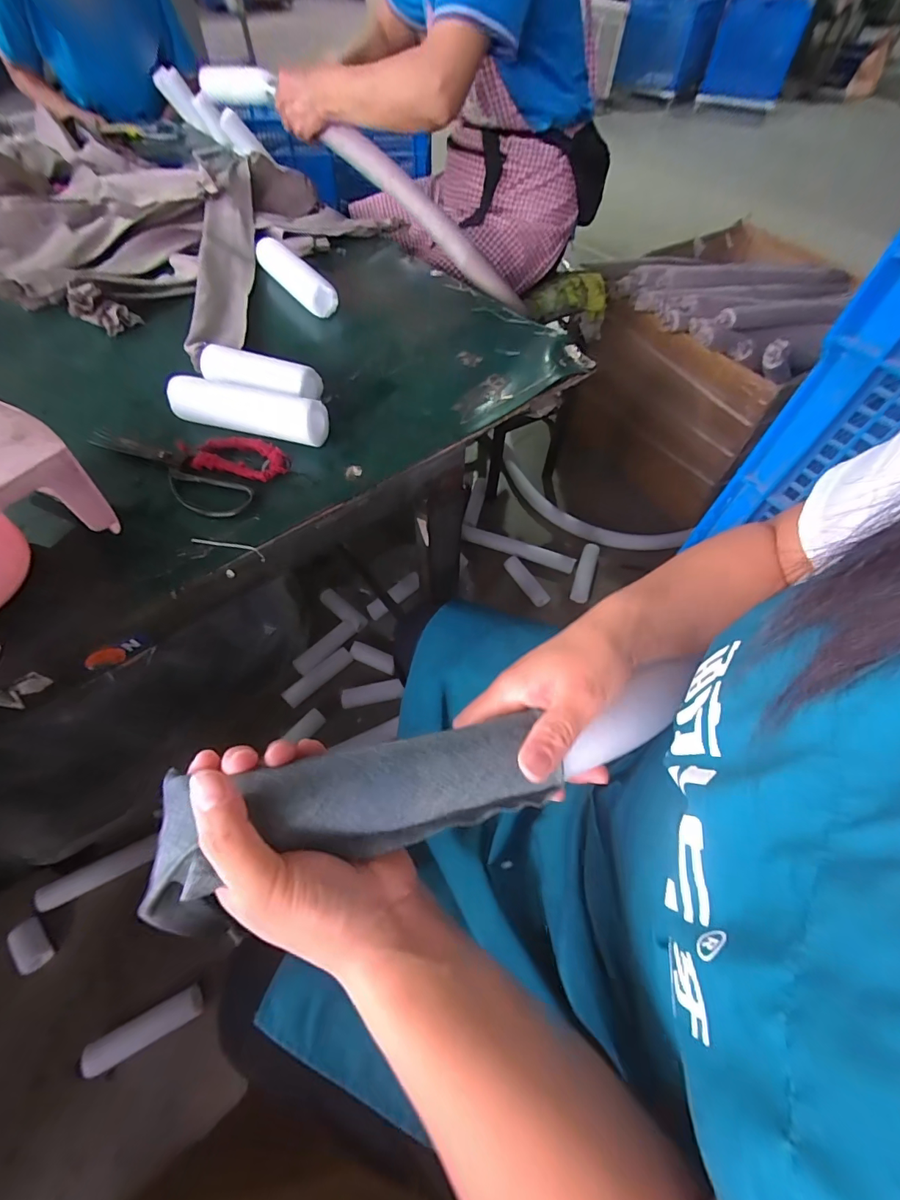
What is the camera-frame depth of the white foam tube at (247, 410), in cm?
47.8
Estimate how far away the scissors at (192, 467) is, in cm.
45.6
